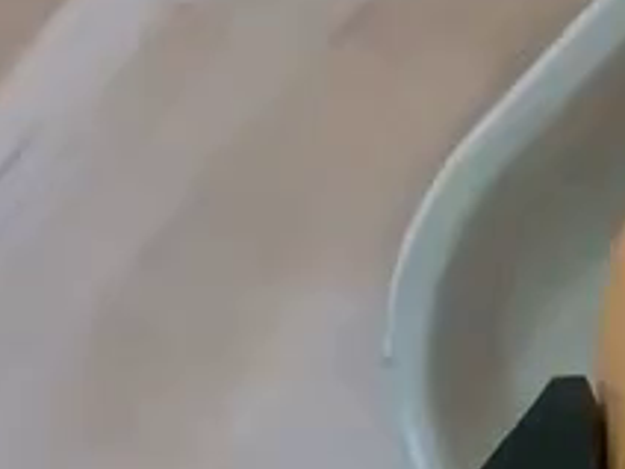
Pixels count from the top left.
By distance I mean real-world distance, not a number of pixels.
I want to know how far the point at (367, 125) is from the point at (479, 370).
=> It comes to 5.2 cm.
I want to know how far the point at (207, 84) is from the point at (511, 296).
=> It comes to 7.2 cm.
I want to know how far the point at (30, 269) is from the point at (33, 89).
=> It comes to 3.6 cm.
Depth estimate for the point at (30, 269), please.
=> 20.9 cm or so.
